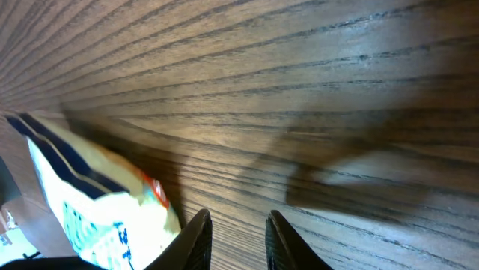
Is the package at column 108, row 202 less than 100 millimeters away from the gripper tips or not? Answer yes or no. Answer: yes
